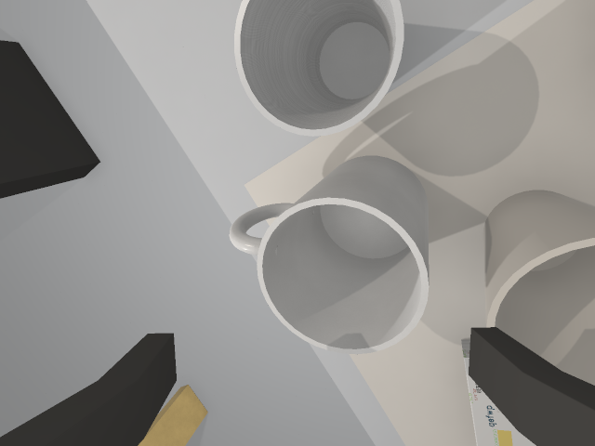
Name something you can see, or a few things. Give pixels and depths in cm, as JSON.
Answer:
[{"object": "mug", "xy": [346, 256], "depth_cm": 27.1}, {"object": "cup", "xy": [549, 289], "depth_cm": 21.9}]

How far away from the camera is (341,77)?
9.32 inches

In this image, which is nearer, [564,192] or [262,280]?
[262,280]

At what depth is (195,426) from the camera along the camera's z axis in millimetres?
1711

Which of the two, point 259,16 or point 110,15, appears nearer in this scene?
point 259,16

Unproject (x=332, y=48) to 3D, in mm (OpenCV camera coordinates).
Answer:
(23, -115, 233)

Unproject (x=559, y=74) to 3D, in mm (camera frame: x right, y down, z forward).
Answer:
(150, -85, 202)

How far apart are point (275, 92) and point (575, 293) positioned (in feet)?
0.677

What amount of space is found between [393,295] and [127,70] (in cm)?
141.4

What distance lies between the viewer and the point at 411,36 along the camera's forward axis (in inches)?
8.66

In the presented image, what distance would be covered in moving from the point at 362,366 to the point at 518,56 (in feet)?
0.856

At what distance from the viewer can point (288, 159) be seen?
27.3cm

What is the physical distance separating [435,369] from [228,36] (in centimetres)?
30.7

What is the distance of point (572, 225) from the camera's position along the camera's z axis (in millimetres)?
144

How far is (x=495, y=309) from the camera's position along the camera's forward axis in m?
0.146

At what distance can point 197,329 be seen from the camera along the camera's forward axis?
162.7 cm

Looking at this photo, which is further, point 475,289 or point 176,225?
point 176,225

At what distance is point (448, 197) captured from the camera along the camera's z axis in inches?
9.60
